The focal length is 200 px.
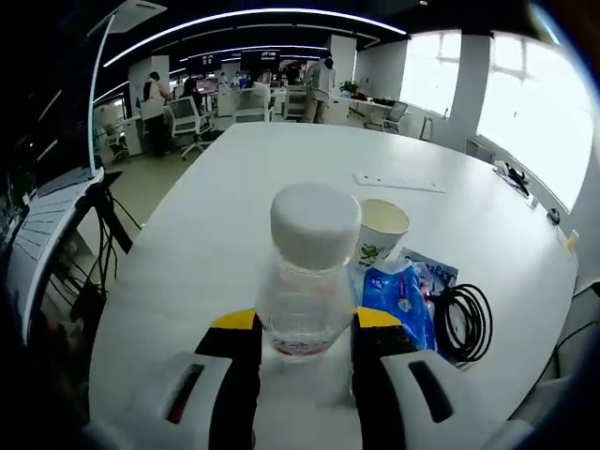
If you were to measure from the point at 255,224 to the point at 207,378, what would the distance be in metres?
0.282

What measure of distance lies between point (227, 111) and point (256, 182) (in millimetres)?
5003

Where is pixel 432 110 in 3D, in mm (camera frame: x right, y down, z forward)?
(2349, -2095, 2662)

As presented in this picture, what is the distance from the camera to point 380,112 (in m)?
2.971

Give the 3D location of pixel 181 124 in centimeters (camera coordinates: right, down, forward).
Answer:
(-162.6, -129.1, 196.6)

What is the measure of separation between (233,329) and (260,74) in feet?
9.560

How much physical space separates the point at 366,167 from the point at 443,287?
39.6 cm

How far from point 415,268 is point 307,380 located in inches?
6.72

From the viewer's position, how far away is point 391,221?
0.228 metres

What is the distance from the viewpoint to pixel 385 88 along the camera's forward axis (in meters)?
3.971

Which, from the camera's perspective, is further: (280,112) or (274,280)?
(280,112)

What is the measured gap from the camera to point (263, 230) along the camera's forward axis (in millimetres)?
309

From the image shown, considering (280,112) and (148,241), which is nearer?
(148,241)

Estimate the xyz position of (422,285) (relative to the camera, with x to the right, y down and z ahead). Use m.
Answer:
(0.155, 0.083, 0.221)

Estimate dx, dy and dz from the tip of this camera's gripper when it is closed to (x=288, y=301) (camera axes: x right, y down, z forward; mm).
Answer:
(-5, -18, -48)

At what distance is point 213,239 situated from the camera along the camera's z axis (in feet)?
0.934

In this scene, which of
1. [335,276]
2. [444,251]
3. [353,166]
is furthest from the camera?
[353,166]

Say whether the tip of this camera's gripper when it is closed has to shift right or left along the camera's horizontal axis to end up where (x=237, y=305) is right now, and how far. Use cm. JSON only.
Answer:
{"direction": "left", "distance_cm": 7.8}

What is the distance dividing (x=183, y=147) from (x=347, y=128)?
2.606m

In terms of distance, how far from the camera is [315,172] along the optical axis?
47.5 cm

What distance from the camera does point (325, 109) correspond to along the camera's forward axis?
100.44 inches

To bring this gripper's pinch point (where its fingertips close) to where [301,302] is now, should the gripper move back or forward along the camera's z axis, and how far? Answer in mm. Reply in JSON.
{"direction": "back", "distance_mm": 49}

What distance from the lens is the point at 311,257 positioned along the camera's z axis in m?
0.060

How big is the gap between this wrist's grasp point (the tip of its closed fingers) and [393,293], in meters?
0.130

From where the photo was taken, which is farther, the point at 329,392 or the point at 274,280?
the point at 329,392

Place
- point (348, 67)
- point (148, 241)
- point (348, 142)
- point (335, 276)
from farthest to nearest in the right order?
point (348, 67)
point (348, 142)
point (148, 241)
point (335, 276)

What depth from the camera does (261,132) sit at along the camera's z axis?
2.415 ft
